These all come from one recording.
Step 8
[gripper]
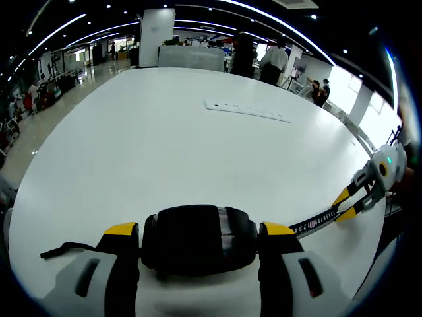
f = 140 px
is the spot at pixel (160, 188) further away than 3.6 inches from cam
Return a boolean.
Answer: True
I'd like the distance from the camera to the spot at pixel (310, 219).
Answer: 6.4 inches.
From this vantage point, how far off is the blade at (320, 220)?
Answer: 6.4 inches.
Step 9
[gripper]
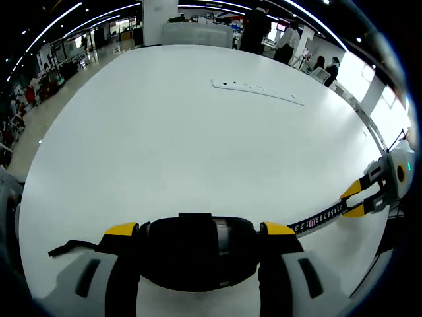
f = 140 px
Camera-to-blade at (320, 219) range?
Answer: 5.4 inches.
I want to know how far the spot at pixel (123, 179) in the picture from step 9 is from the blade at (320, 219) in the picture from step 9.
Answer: 10.7 inches.
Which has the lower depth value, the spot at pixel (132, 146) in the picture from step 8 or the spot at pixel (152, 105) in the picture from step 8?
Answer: The spot at pixel (132, 146) in the picture from step 8.
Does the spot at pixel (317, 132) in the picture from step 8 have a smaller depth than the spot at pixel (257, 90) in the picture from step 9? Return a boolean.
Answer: False
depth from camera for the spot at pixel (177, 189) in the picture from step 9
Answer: 6.1 inches.
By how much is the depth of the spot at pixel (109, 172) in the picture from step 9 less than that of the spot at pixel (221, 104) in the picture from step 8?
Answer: 9.0 inches.
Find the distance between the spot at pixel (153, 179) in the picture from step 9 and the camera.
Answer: 6.2 inches.
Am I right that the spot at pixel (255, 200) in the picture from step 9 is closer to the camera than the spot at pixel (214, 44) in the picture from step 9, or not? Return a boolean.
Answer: True
